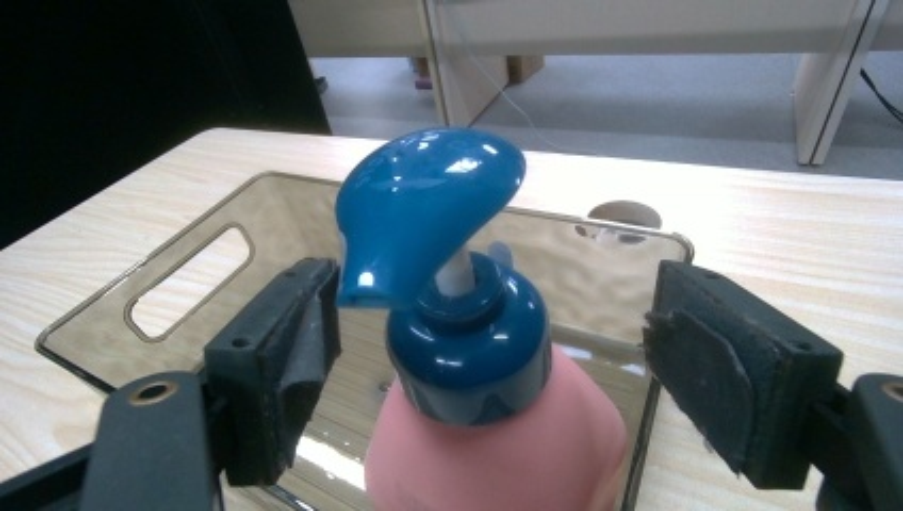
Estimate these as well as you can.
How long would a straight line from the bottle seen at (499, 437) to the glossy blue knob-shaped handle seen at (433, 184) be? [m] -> 0.069
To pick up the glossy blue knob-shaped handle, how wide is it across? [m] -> 0.018
